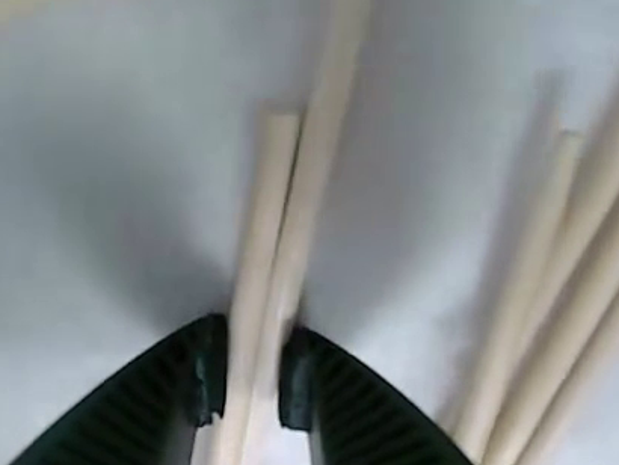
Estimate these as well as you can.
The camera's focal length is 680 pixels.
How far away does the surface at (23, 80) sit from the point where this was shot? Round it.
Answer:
roughly 10 cm
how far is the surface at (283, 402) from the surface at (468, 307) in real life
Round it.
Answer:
roughly 4 cm
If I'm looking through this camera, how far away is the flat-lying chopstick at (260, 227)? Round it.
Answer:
roughly 11 cm
